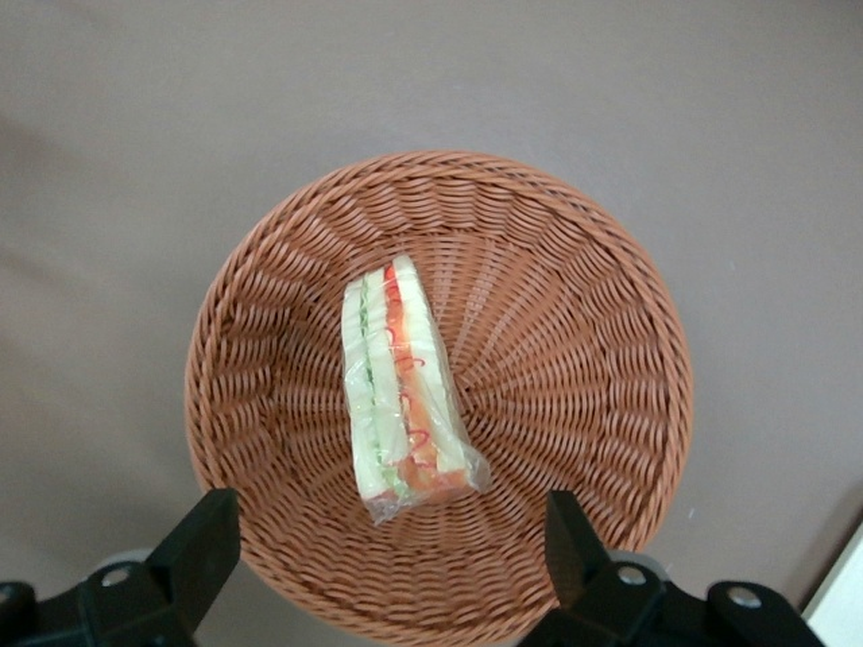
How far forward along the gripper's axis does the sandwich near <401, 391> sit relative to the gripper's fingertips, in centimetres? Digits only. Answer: 8.5
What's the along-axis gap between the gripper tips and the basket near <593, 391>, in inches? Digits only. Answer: 6.8
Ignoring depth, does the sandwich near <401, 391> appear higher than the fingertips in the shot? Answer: yes
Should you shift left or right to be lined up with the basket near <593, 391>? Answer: right
